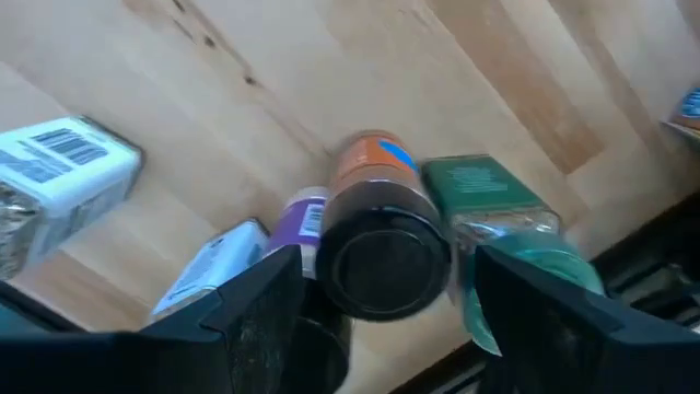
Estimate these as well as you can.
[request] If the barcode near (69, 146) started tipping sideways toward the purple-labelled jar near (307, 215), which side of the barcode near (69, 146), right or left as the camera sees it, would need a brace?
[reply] Right.
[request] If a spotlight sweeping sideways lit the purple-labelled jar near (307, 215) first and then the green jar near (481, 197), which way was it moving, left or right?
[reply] Right.
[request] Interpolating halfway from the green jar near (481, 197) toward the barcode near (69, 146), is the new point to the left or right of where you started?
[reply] Left.
